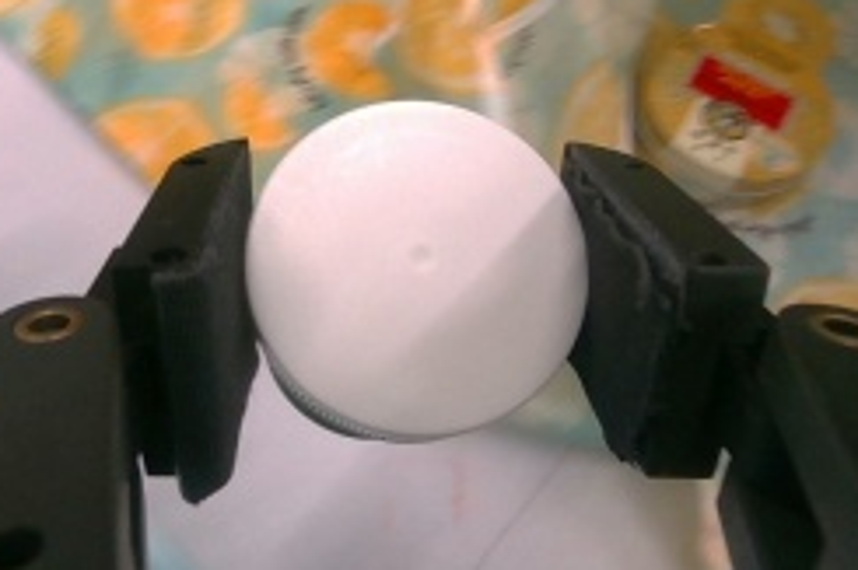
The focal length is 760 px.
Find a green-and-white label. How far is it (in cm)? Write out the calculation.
Pixel: (719, 138)
Edges: (688, 113), (776, 182)
Size in the image = sqrt((776 - 688)**2 + (182 - 113)**2) = 112 px
Physical size ~ 3.8 cm
Depth = focal length * physical size / size in the image = 760 * 3.8 / 112 = 25.8 cm
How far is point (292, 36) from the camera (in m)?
0.30
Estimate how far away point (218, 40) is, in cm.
29.5
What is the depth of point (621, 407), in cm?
7.7
